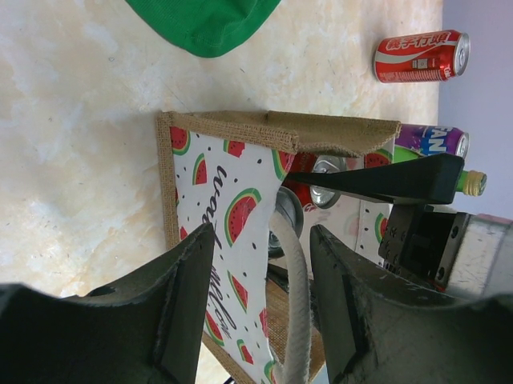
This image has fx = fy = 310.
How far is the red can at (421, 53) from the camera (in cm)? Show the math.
Physical size ≈ 6.3 cm
Edges: (420, 33), (424, 80)
Size in the image = √((424 - 420)² + (80 - 33)²) = 47 px
Distance = focal length · physical size / size in the image = 310 · 6.3 / 47 = 41.6 cm
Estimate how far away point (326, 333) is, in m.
0.11
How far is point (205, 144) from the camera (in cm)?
23.9
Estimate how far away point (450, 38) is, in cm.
39.8
